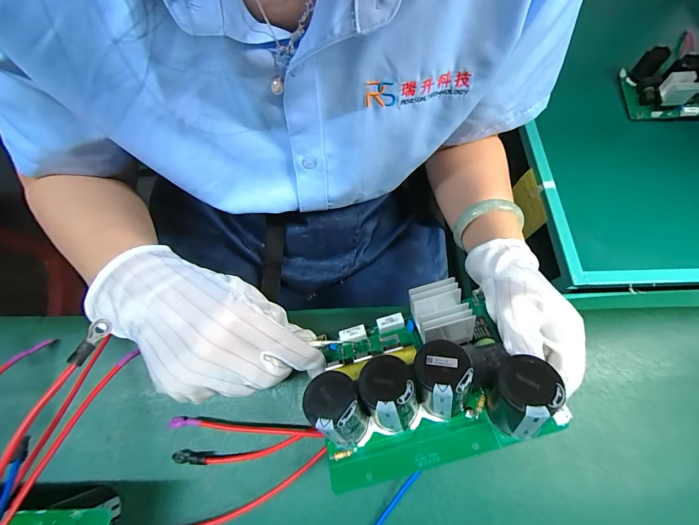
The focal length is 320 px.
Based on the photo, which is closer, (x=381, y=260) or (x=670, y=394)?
(x=670, y=394)

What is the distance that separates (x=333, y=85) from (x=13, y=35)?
191mm

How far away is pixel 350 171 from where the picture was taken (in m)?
0.294

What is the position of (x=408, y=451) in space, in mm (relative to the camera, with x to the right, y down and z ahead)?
(40, 128, 216)

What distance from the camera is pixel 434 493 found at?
247 millimetres

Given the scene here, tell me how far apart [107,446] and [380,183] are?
328 millimetres

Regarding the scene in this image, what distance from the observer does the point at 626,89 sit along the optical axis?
0.587 m

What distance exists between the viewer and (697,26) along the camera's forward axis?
2.419 feet

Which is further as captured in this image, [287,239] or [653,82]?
[653,82]

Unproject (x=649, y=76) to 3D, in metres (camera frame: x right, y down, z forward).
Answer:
(0.530, -0.328, 0.565)

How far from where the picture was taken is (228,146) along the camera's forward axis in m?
0.280

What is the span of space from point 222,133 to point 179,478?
10.86 inches

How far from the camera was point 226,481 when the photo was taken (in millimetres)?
246

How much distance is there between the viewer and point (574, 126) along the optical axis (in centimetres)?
86.9

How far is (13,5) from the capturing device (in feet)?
0.583

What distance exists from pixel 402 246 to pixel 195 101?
0.298 metres

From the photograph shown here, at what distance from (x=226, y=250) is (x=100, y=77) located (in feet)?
0.764

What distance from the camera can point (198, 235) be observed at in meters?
0.419

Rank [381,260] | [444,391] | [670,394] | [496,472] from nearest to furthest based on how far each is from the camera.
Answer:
[444,391] < [496,472] < [670,394] < [381,260]

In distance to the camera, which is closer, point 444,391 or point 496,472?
point 444,391

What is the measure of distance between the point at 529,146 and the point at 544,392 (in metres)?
0.475

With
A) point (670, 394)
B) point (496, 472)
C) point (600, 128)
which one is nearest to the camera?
point (496, 472)

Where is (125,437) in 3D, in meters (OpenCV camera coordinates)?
(-0.177, 0.139, 0.253)
